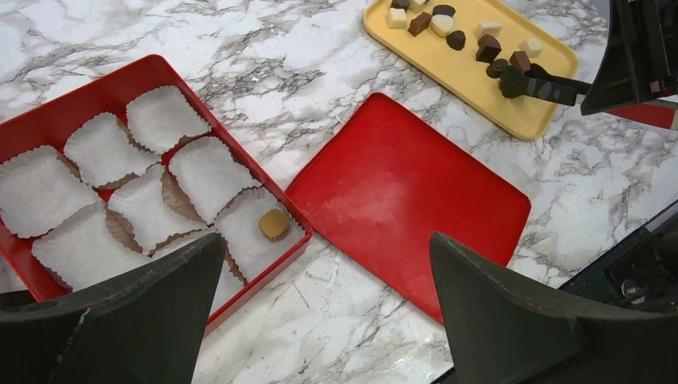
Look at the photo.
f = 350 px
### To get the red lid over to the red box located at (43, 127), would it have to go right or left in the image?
Left

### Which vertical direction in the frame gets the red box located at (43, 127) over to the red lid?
Down

